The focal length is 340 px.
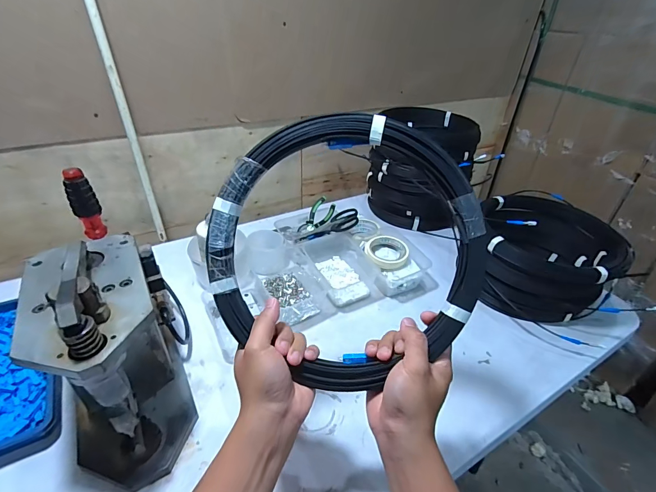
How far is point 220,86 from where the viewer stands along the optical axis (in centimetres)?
86.4

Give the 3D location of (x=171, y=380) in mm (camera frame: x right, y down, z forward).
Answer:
(-253, 217, 547)

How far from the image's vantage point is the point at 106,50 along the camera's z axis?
66.2cm

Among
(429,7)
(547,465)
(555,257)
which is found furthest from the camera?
(547,465)

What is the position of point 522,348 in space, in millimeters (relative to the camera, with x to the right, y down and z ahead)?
(368, 194, 643)

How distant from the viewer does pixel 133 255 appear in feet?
1.590

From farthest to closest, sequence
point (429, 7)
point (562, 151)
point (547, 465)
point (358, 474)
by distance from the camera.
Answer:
point (562, 151) > point (547, 465) > point (429, 7) > point (358, 474)

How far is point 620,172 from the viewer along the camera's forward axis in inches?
44.90

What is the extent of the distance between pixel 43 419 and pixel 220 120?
0.723 metres

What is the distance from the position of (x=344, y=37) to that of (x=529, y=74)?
83.2 centimetres

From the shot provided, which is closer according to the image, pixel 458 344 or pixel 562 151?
pixel 458 344

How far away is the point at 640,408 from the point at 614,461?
0.824 ft

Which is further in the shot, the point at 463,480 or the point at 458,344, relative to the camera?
the point at 463,480

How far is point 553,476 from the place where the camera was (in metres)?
1.116

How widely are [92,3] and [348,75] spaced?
0.646 metres

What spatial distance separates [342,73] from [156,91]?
0.525 m

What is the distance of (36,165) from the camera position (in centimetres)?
75.1

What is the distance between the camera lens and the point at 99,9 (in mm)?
647

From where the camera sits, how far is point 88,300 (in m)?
0.361

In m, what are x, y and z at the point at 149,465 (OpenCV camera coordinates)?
(-0.236, 0.290, 0.448)

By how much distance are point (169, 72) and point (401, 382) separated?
834 millimetres

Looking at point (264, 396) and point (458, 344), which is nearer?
point (264, 396)

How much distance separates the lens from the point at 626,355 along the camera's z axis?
4.192ft
